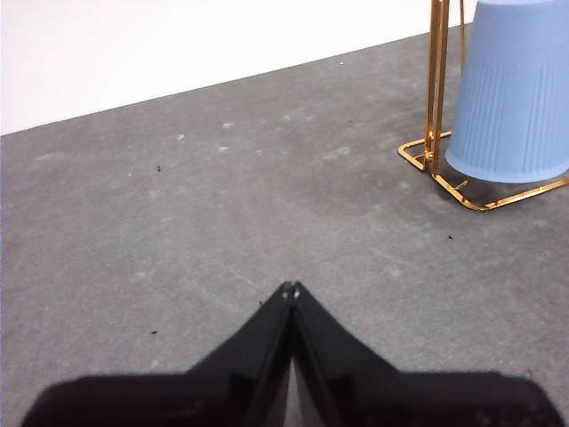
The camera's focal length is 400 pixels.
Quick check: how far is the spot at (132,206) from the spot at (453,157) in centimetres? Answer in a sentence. They're about 30.9 cm apart.
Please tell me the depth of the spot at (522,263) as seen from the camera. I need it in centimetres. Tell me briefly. Somewhere near 27.3 cm.
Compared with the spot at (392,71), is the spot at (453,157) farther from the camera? Nope
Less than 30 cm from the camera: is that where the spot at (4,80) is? Nope
